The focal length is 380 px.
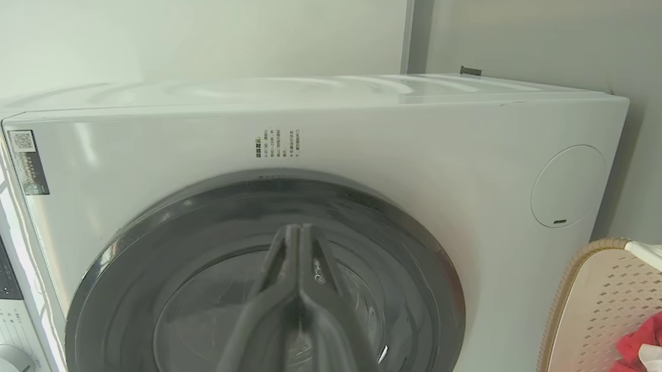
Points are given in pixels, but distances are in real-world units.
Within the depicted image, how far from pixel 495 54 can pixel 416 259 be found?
53.0cm

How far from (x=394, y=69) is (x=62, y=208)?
2.950 ft

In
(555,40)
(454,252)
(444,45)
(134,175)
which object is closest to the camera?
(134,175)

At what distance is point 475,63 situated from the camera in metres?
0.861

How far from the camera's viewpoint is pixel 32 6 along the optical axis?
855 millimetres

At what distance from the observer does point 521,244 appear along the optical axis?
495 mm

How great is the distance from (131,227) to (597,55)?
63.2 centimetres

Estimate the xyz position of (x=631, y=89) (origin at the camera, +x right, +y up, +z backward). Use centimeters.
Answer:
(37.5, 11.9, -49.0)

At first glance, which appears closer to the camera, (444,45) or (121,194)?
(121,194)

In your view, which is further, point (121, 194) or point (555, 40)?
point (555, 40)

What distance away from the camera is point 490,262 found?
19.44 inches

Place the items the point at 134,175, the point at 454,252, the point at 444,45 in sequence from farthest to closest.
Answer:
the point at 444,45
the point at 454,252
the point at 134,175

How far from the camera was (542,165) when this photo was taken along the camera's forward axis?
0.465 metres

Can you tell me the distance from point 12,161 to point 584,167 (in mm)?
640

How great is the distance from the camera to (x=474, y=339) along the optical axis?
53.4 centimetres

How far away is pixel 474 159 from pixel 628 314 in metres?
0.259

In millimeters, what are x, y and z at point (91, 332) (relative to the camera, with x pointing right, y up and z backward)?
(-273, -166, -400)

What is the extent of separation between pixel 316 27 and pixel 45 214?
794mm

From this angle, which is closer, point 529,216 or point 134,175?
point 134,175

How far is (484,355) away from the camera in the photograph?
54.9 cm

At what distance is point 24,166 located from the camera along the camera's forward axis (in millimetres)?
358

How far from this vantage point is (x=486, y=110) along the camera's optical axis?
1.415 ft

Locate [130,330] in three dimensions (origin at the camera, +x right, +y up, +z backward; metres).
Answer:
(-0.235, -0.168, -0.414)
